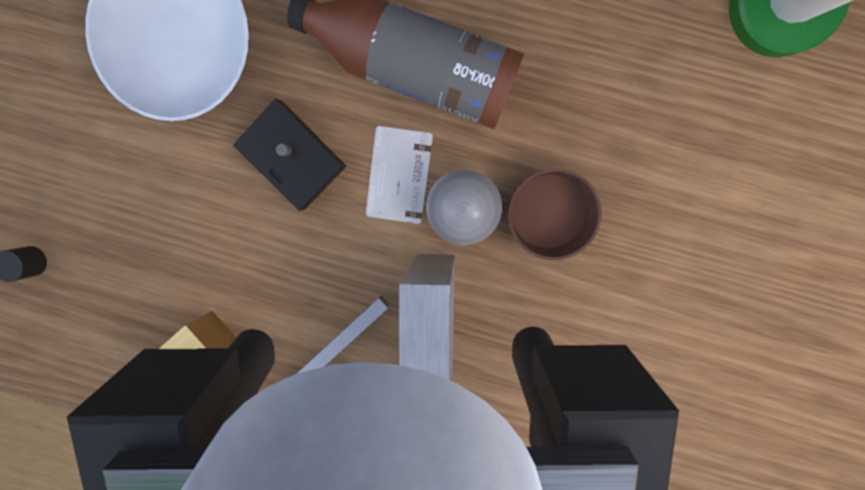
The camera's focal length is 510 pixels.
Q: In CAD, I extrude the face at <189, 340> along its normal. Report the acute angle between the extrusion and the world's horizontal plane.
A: 89 degrees.
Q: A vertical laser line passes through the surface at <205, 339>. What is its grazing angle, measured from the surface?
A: 1 degree.
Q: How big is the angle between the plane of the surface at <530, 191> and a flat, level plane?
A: 0 degrees.
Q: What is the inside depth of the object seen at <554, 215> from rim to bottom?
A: 0.036 m.
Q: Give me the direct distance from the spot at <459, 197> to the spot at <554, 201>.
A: 0.108 m.
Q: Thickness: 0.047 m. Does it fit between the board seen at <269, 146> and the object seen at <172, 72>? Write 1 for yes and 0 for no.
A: 0
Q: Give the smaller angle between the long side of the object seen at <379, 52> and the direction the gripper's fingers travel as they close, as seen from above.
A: 21 degrees.
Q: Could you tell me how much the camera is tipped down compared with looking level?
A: 81 degrees.
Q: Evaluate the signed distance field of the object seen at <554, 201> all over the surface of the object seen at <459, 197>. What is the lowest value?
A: 0.006 m.
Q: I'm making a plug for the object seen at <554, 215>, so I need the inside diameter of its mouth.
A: 0.075 m.
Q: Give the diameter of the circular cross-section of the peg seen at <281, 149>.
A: 0.010 m.
